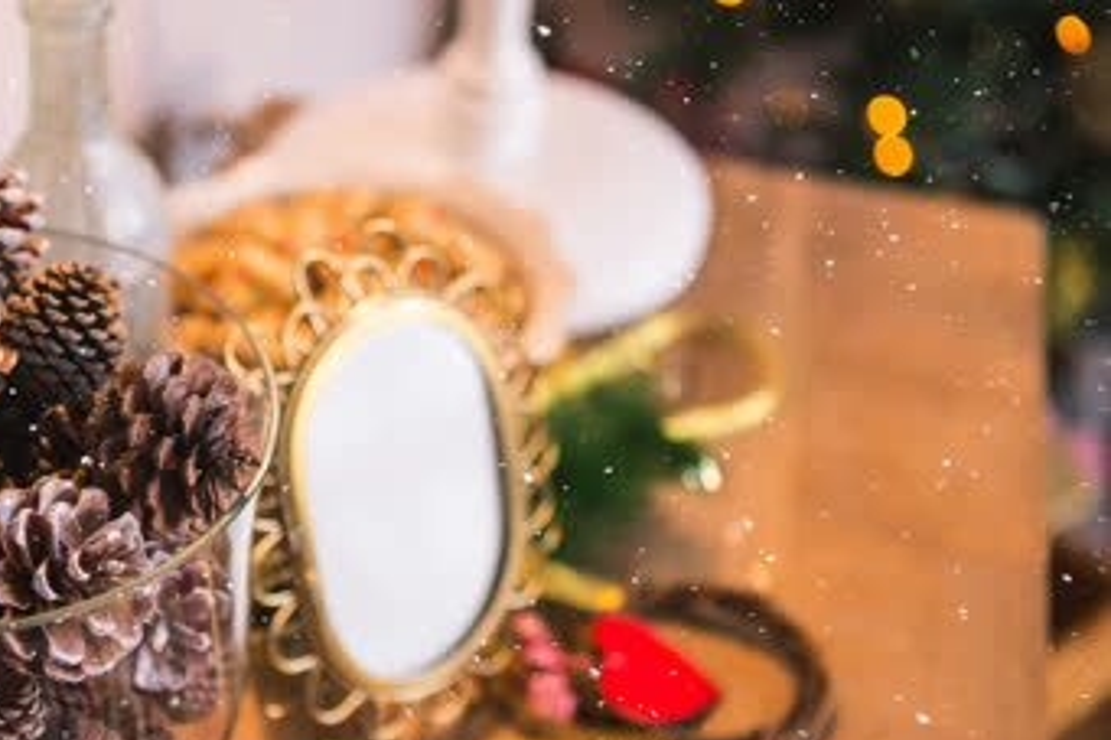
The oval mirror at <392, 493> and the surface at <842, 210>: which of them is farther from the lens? the surface at <842, 210>
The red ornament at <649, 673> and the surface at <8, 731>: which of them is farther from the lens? the red ornament at <649, 673>
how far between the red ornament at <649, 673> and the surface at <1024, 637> 11.7 centimetres
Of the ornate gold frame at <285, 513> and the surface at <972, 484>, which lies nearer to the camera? the ornate gold frame at <285, 513>
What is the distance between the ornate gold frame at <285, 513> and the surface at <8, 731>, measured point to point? 13.3 centimetres
